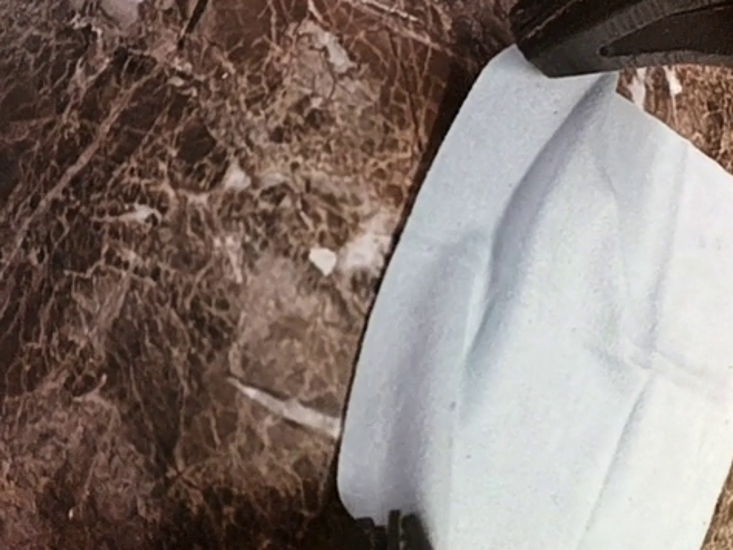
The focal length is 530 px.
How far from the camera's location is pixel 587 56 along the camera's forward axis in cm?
9.4

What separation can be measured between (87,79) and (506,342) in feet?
0.361

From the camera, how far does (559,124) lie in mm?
122

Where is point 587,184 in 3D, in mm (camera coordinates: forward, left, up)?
(123, -55, 22)

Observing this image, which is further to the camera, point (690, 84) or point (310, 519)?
point (690, 84)

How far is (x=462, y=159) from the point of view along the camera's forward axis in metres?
0.116

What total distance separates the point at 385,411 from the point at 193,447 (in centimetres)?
4.0

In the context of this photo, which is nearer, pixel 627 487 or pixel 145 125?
pixel 145 125

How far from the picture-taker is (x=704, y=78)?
0.144 m

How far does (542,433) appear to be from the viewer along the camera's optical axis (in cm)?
11.7

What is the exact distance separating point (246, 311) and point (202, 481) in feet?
0.120

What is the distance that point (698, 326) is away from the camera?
0.433 ft

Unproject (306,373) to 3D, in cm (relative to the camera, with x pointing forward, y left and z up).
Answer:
(10.7, 1.2, -2.0)

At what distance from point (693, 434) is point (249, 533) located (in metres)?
0.123

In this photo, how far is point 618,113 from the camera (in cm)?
13.0

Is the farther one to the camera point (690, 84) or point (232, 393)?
point (690, 84)

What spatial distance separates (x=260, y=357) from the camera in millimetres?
105

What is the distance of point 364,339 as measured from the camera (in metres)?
0.110

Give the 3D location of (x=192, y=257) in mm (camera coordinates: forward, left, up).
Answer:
(103, 35, 3)

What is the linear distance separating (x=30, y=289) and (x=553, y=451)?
123 mm

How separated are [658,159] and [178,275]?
12.9 centimetres
